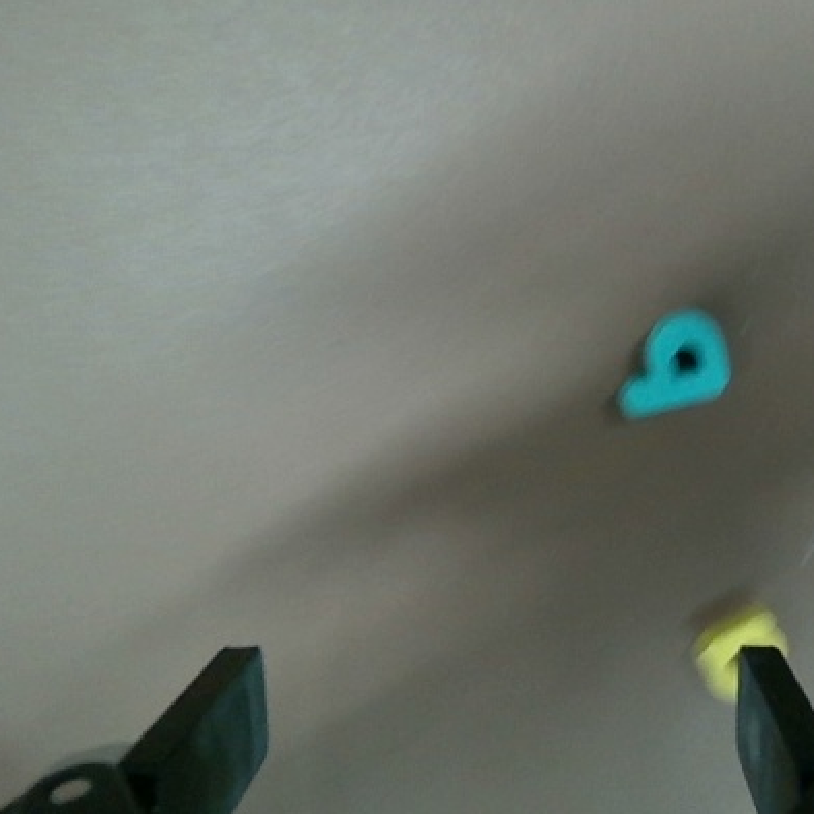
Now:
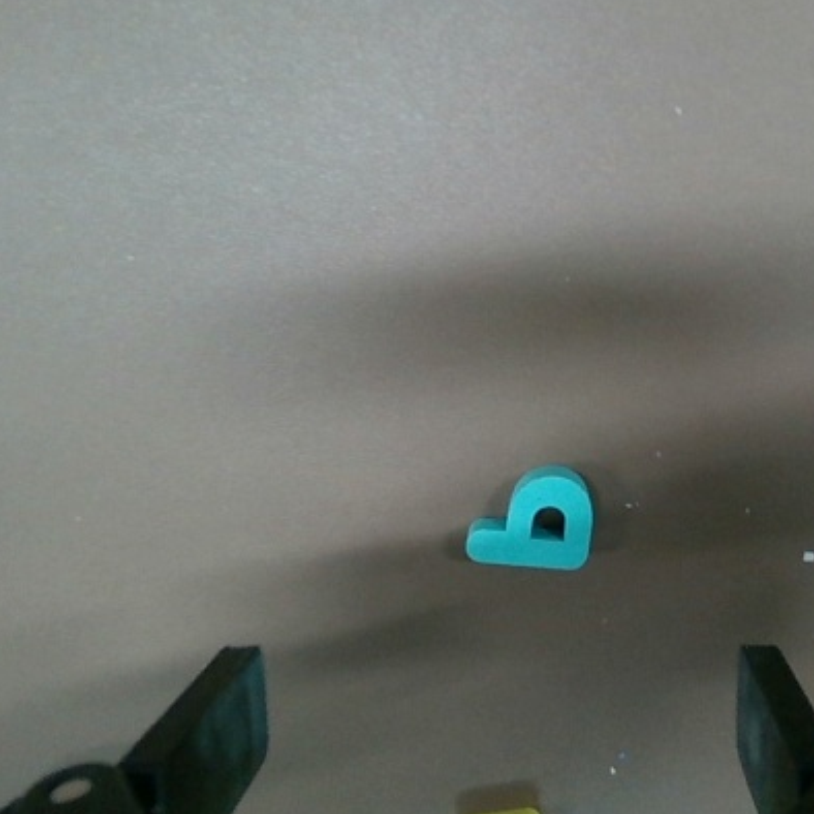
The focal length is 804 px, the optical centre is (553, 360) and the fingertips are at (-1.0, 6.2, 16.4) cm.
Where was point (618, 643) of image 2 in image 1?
[779, 444]
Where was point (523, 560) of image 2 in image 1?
[673, 400]
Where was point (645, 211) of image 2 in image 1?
[676, 67]
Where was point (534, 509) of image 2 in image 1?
[671, 352]
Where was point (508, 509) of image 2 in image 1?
[647, 361]
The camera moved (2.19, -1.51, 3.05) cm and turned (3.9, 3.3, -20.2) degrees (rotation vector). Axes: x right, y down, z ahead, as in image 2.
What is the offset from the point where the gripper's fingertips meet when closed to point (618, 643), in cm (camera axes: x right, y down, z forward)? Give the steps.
Same point in image 1: (779, 444)
Lens distortion: small
With the camera's turn undone = (779, 444) rotated by (-3.9, -3.3, 20.2) degrees = (681, 562)
Parallax in y = 562 - 643 = -81 px
Pixels from centre = 562 - 360 = 202 px
Depth = (focal length · move down - pixels from centre · move ahead) / parallax = (804 · (-1.51) - 202 · 3.05) / (-81) = (-1214.04 - 616.1) / (-81) = -1830.14 / (-81) = 22.6 cm
Right of the camera = (x - centre x) · depth / focal length = (618 - 553) · 22.6 / 804 = 1.8 cm
Down from the camera = (y - centre y) · depth / focal length = (643 - 360) · 22.6 / 804 = 8.0 cm
From the fingertips = (right, down, depth) - fingertips = (1.8, 8.0, 22.6) - (-1.0, 6.2, 16.4) = (2.8, 1.8, 6.2) cm
Is that point where the fingertips would close? no
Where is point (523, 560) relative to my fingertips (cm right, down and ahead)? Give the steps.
Same point in image 1: (673, 400)
Lens distortion: small
With the camera's turn undone = (673, 400) rotated by (-3.9, -3.3, 20.2) degrees = (597, 485)
Parallax in y = 485 - 560 = -75 px
Pixels from centre = 485 - 360 = 125 px
Depth = (focal length · move down - pixels from centre · move ahead) / parallax = (804 · (-1.51) - 125 · 3.05) / (-75) = (-1214.04 - 381.25) / (-75) = -1595.29 / (-75) = 21.3 cm
Right of the camera = (x - centre x) · depth / focal length = (523 - 553) · 21.3 / 804 = -0.8 cm
Down from the camera = (y - centre y) · depth / focal length = (560 - 360) · 21.3 / 804 = 5.3 cm
From the fingertips = (right, down, depth) - fingertips = (-0.8, 5.3, 21.3) - (-1.0, 6.2, 16.4) = (0.2, -0.9, 4.9) cm
Is that point where the fingertips would close? no
